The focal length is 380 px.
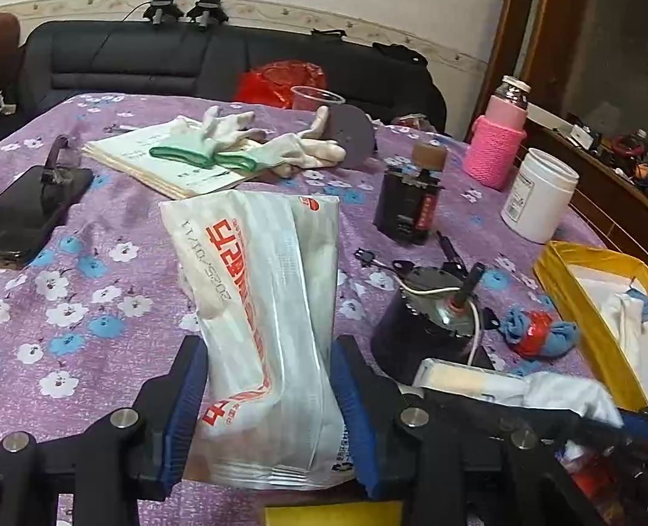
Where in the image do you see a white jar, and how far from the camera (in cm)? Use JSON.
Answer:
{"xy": [537, 198], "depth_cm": 43.0}

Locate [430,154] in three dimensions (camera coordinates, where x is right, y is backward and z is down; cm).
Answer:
(10.2, -33.3, -9.9)

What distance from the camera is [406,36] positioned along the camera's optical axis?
154.1 cm

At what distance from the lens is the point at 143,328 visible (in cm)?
20.3

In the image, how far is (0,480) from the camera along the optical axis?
1.74 inches

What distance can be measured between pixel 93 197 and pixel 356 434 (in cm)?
31.4

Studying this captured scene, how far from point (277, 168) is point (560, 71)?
1.54 metres

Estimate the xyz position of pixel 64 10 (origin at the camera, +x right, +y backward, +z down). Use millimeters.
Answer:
(-1113, -1086, -1140)

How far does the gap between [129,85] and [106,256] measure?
49.73 inches

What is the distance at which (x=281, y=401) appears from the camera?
0.10 meters

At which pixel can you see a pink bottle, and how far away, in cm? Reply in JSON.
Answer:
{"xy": [494, 143], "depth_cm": 53.8}

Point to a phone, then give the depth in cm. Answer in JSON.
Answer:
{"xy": [27, 215], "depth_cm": 23.2}

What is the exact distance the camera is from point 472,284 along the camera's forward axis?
0.20m

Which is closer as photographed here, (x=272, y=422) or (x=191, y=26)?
(x=272, y=422)

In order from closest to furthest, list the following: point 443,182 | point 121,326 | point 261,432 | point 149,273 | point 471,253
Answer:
point 261,432 → point 121,326 → point 149,273 → point 471,253 → point 443,182

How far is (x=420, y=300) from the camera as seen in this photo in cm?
21.2

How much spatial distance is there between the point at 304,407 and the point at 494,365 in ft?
0.68

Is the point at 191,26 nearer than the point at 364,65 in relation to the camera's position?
Yes

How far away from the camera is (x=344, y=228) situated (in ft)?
1.12

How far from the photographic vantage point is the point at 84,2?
1.10m
